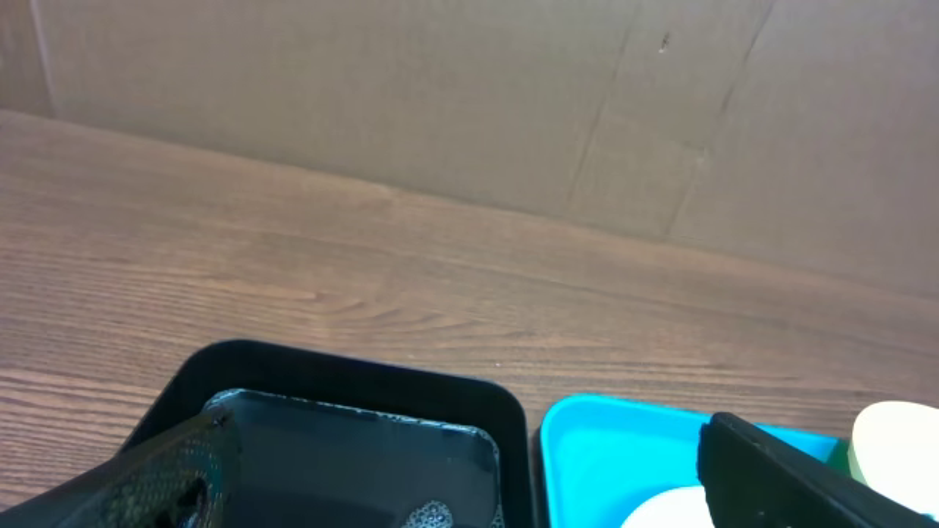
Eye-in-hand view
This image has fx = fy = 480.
The sideways correction needed to align the end effector with the blue plate at (618, 442) is 0.10 metres right.
The approach depth from the fingertips to the blue plate at (618, 442) is about 0.17 metres.
Relative to where the jaws point in the wrist view, the blue plate at (618, 442) is 0.18 metres down.
